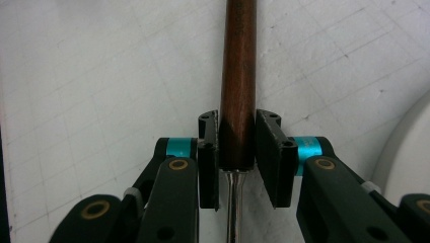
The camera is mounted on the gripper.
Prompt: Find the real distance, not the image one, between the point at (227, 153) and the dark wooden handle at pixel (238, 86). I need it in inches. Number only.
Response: 1.1

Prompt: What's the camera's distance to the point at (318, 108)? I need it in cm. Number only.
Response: 11.0

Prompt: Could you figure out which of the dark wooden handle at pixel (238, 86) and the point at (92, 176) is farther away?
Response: point at (92, 176)

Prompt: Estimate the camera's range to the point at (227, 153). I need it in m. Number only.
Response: 0.088

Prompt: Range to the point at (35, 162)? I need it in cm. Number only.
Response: 14.2

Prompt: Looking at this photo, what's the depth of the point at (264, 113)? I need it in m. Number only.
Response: 0.088

